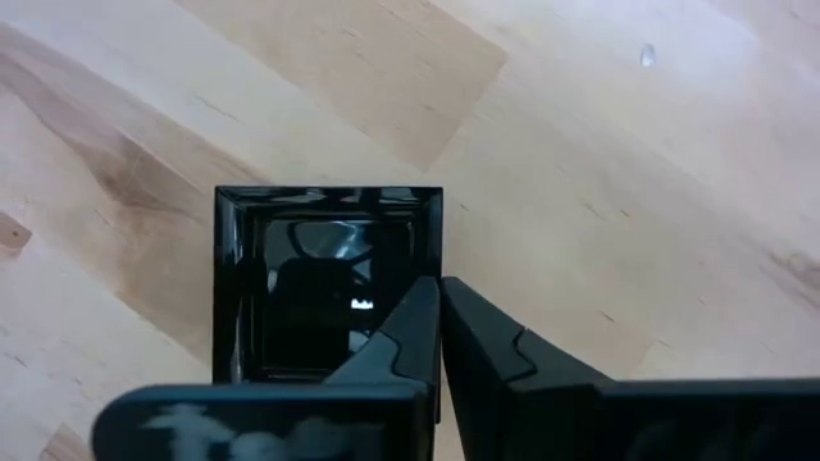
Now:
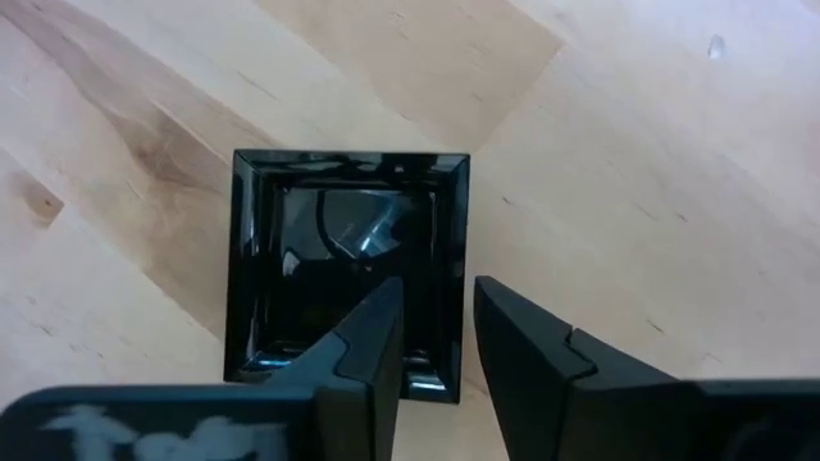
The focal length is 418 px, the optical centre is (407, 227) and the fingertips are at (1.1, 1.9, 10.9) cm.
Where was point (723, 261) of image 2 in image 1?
[665, 253]
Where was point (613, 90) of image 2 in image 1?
[556, 98]
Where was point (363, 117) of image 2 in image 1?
[324, 136]
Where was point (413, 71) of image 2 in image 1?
[369, 88]
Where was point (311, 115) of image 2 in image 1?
[274, 136]
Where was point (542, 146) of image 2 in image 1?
[494, 155]
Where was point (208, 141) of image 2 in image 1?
[174, 165]
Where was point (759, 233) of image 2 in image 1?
[696, 225]
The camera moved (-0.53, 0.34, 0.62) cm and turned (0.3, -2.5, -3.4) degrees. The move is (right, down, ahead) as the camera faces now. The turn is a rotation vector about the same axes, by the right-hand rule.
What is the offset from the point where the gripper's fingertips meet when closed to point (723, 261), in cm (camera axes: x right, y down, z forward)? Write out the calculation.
Match in image 1: (665, 253)
Lens distortion: small
Without the rotation = (665, 253) rotated by (-0.3, 2.5, 3.4) degrees = (689, 272)
Parallax in x = 689 - 723 = -34 px
Pixels from centre = 689 - 407 = 282 px
Depth = (focal length × move right - pixels from centre × move ahead) / parallax = (418 × (-0.53) - 282 × 0.62) / (-34) = (-221.54 - 174.84) / (-34) = -396.38 / (-34) = 11.7 cm
Right of the camera ≈ 9.0 cm
Down from the camera ≈ 1.0 cm
From the fingertips = (right, down, depth) - fingertips = (9.0, 1.0, 11.7) - (1.1, 1.9, 10.9) = (7.9, -0.9, 0.8) cm
If I closed now, would that point be between the fingertips? no
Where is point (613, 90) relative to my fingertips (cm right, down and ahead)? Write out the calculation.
Match in image 1: (556, 98)
Lens distortion: small
Without the rotation = (556, 98) rotated by (-0.3, 2.5, 3.4) degrees = (584, 108)
Parallax in x = 584 - 613 = -29 px
Pixels from centre = 584 - 407 = 177 px
Depth = (focal length × move right - pixels from centre × move ahead) / parallax = (418 × (-0.53) - 177 × 0.62) / (-29) = (-221.54 - 109.74) / (-29) = -331.28 / (-29) = 11.4 cm
Right of the camera = (x - centre x) × depth / focal length = (613 - 407) × 11.4 / 418 = 5.6 cm
Down from the camera = (y - centre y) × depth / focal length = (90 - 227) × 11.4 / 418 = -3.7 cm
From the fingertips = (right, down, depth) - fingertips = (5.6, -3.7, 11.4) - (1.1, 1.9, 10.9) = (4.5, -5.6, 0.5) cm
If I closed now, would that point be between the fingertips? no
